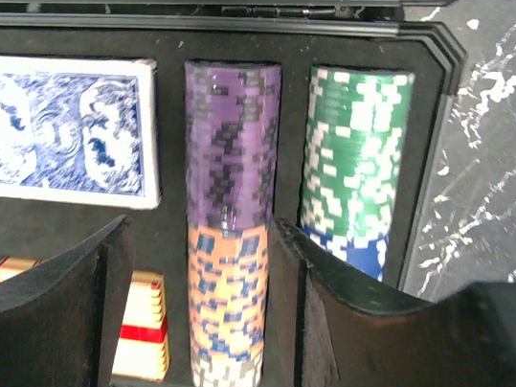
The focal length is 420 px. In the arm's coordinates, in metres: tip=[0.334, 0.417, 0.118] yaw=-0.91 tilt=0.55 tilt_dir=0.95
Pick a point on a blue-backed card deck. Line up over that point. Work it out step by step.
Blue-backed card deck: at (57, 113)
Going straight down, the gripper lands at: (211, 196)
Offset right in the image ≈ -0.069 m
Offset up in the image ≈ 0.032 m
Image right, in the arm's axes = (cos(yaw), sin(yaw)) = (cos(-0.91), sin(-0.91)) = (0.614, -0.790)
Image up, in the arm's axes = (-sin(yaw), cos(yaw)) = (0.790, 0.614)
Move = offset right × image right + offset up × image up = -0.069 × (0.614, -0.790) + 0.032 × (0.790, 0.614) = (-0.017, 0.074) m
New position = tip + move = (0.334, 0.417) + (-0.017, 0.074) = (0.317, 0.491) m
Distance to move = √((-0.017)² + 0.074²) = 0.076 m
Lined up already (within 0.02 m)? 0.076 ≥ 0.02, so no
